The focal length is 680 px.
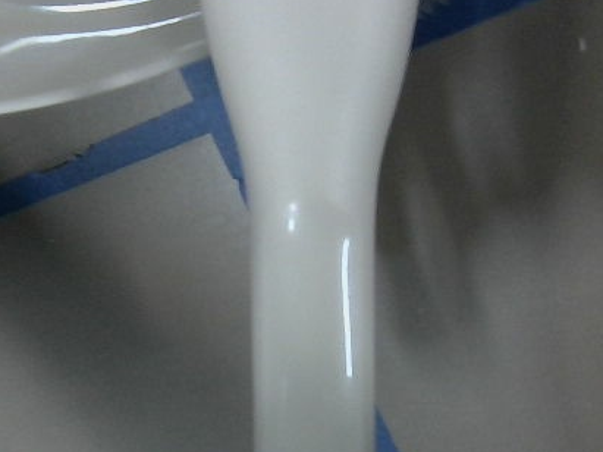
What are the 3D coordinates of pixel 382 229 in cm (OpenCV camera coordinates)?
(2.3, 0.1, 19.4)

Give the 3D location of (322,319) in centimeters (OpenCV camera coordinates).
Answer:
(0.4, 1.7, 12.4)

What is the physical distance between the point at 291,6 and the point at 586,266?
0.116 meters

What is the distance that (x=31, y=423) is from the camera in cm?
25.8

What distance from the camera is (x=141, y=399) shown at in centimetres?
24.1

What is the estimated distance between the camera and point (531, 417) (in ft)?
0.705

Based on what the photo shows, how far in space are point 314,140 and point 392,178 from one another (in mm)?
68

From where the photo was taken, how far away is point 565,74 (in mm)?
168

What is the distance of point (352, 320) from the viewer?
4.94 inches

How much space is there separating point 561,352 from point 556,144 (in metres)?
0.064

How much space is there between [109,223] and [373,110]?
0.113 m

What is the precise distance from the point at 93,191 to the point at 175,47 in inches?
2.39

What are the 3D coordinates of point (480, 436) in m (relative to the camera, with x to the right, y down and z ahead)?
(0.058, 0.068, 0.222)

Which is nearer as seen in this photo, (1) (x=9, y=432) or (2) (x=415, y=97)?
(2) (x=415, y=97)

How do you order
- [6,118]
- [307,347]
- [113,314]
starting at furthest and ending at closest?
1. [113,314]
2. [6,118]
3. [307,347]

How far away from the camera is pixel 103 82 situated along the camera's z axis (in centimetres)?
15.6

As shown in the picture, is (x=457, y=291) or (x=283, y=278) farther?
(x=457, y=291)

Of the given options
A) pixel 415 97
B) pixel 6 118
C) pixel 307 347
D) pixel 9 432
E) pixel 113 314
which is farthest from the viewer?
pixel 9 432

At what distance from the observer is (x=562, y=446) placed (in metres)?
0.218

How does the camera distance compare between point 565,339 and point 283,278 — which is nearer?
point 283,278

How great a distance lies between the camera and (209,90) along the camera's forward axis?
18.4 cm

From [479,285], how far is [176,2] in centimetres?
11.2

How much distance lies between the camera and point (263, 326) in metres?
0.126
